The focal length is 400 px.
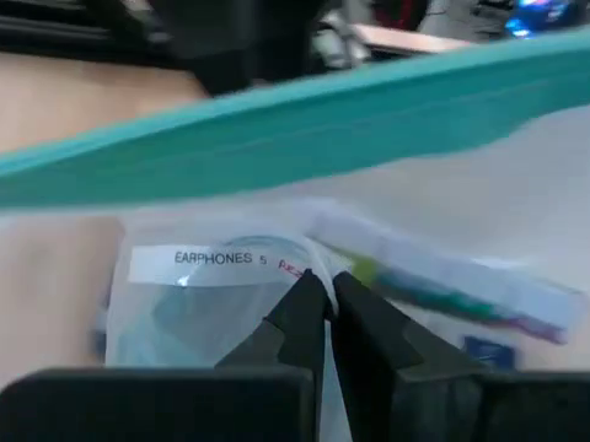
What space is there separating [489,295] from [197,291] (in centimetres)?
13.4

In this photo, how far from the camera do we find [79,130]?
0.816 ft

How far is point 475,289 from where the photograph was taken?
0.612 ft

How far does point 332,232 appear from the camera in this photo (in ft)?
0.62

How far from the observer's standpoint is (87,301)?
0.581ft

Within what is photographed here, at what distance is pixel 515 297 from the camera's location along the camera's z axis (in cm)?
18.6

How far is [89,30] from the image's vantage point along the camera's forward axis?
1.034 feet

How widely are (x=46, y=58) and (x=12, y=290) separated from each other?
0.21m

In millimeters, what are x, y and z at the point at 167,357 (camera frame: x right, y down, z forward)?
(-46, 49, 142)

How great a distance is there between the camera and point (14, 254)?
0.598 ft

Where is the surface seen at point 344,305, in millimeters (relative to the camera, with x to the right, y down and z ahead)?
(11, 18, 84)

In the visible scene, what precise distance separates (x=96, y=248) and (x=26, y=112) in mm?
122

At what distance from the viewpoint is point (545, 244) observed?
0.756ft

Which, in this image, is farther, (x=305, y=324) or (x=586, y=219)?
(x=586, y=219)

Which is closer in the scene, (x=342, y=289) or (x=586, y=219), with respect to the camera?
(x=342, y=289)

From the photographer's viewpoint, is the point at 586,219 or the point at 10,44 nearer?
the point at 586,219

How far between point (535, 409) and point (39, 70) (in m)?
0.35

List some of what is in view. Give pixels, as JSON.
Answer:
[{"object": "clear packet labelled earphones", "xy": [221, 295]}]
